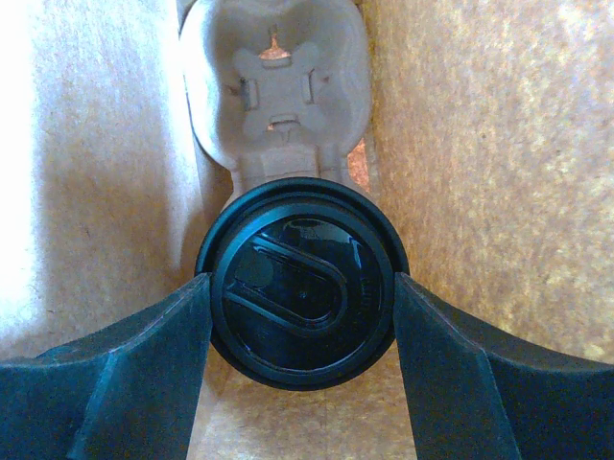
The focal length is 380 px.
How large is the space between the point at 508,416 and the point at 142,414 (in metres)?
0.037

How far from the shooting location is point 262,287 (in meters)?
0.140

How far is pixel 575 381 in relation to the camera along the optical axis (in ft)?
0.106

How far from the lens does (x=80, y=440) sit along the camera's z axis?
31 mm

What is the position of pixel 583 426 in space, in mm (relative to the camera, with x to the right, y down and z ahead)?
(22, 16, 30)

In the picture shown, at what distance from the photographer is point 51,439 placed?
29 millimetres

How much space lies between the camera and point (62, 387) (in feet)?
0.105

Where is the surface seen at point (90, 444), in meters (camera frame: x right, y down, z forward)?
(-0.019, 0.018, 0.032)

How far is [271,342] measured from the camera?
0.140m

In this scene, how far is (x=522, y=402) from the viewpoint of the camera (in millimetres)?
31

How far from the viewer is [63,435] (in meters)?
0.030

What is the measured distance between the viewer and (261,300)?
140 millimetres

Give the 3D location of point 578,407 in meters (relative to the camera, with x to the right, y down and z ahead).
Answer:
(0.023, 0.014, 0.031)
